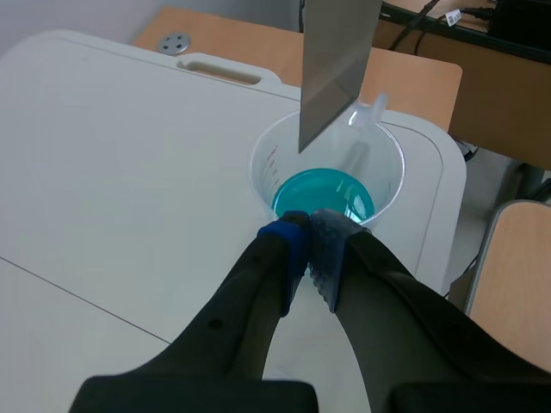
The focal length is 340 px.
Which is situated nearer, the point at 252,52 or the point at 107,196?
the point at 107,196

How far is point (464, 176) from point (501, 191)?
101.5 centimetres

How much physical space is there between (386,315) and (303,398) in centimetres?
4.2

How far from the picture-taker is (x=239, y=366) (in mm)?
64

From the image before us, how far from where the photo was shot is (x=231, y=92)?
0.375m

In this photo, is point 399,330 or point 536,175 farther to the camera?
point 536,175

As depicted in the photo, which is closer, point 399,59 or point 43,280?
point 43,280

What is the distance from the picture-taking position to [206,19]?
2.618 ft

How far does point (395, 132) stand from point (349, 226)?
9.86 inches

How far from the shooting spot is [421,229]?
0.279 meters

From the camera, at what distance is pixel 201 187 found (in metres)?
0.319

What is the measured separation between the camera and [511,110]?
79.4 cm

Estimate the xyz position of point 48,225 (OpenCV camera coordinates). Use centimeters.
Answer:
(-21.3, 1.2, 31.1)

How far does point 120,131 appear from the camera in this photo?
1.183 feet

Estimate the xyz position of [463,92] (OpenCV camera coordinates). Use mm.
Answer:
(452, -295, 817)

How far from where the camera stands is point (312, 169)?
0.922 ft

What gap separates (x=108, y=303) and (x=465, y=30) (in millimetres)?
830
